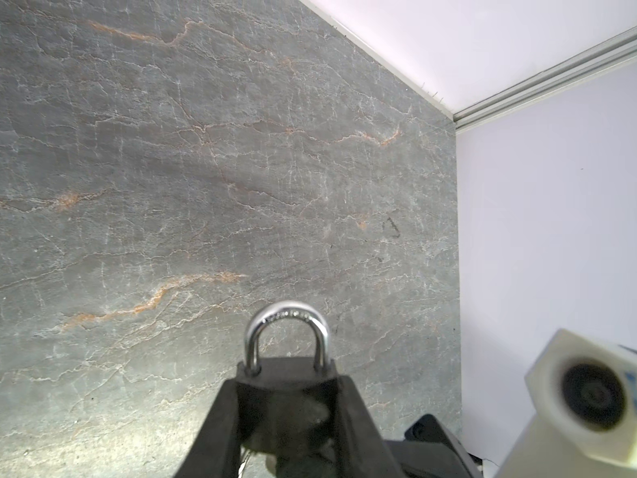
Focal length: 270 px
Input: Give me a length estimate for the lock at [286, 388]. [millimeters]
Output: 47 millimetres.
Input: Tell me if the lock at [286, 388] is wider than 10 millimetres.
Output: Yes.
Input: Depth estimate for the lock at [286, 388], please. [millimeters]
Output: 81 millimetres.
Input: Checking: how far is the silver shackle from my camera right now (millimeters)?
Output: 79 millimetres.
